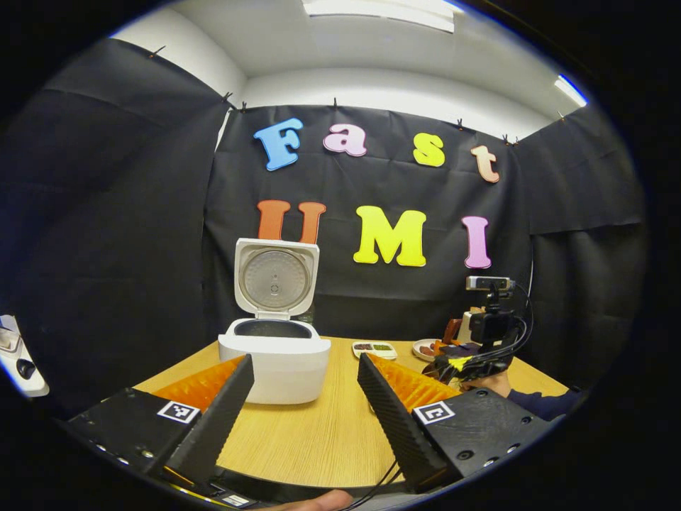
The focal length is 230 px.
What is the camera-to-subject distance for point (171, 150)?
62.3cm

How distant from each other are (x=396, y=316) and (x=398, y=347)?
216 millimetres

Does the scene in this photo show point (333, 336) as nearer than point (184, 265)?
No

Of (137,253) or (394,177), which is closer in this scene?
(137,253)

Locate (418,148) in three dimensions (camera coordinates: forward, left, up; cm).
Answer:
(101.3, -42.3, 62.7)

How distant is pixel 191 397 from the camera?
0.070 m

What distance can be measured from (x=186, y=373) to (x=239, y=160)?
1033mm

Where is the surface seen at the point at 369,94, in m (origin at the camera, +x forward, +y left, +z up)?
(1.043, -0.211, 1.109)

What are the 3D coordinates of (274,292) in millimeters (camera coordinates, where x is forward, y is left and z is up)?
(600, 182, -115)

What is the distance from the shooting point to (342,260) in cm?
97.4

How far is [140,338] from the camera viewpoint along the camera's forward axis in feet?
1.735

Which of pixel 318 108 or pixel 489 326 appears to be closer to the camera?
pixel 489 326

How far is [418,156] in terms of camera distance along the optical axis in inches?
39.68

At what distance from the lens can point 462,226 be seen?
3.183ft

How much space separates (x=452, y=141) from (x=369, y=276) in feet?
3.148

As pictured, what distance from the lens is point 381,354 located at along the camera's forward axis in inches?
26.35

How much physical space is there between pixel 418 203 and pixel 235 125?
3.457 ft

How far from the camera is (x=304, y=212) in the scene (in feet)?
3.201

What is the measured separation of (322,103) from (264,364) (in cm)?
137.5

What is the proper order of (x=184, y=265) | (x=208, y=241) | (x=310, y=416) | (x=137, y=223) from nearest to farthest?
(x=310, y=416), (x=137, y=223), (x=184, y=265), (x=208, y=241)

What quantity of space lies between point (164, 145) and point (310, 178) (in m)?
0.676

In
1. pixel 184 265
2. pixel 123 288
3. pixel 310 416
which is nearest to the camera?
pixel 310 416

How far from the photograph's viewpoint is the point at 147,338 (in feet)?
1.829
